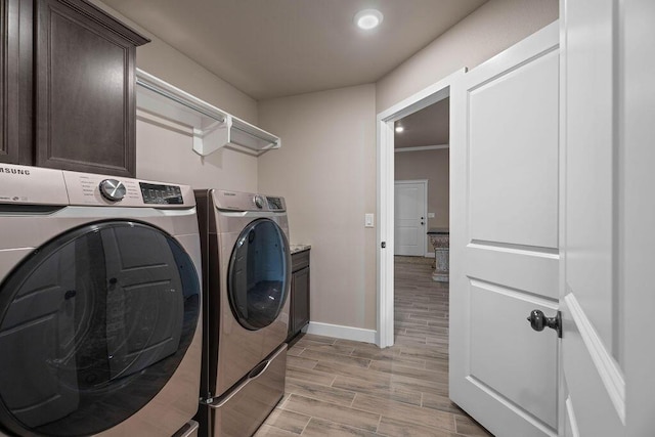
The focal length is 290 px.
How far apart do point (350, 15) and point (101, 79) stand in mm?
1407

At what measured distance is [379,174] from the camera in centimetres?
263

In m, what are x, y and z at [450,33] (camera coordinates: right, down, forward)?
(0.81, -1.21, 1.89)

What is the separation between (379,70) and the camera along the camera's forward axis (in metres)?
2.50

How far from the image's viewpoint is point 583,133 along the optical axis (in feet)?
1.74

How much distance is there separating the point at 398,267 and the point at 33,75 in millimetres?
6103

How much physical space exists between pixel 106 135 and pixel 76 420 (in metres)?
1.04

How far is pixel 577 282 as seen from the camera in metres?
0.59

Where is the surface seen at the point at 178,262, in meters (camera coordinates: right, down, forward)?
(-0.57, 0.17, 1.10)

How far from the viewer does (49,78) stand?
104cm

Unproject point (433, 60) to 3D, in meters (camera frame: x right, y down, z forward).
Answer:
(0.75, -1.11, 2.04)

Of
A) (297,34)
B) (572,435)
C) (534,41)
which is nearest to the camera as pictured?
(572,435)

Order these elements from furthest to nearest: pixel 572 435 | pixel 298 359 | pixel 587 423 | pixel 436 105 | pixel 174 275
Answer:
pixel 436 105 > pixel 298 359 > pixel 174 275 > pixel 572 435 > pixel 587 423

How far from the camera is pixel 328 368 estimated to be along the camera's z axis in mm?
2316

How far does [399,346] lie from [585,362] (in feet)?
7.89

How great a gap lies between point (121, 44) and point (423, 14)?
5.44 ft

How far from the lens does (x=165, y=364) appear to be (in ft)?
3.47

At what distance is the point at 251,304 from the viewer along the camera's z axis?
154cm

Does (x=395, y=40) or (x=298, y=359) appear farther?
(x=298, y=359)

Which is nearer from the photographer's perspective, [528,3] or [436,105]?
[528,3]

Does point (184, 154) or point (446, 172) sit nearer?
point (184, 154)

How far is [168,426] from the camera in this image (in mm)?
1078

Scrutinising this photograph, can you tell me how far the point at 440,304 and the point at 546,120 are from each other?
316cm
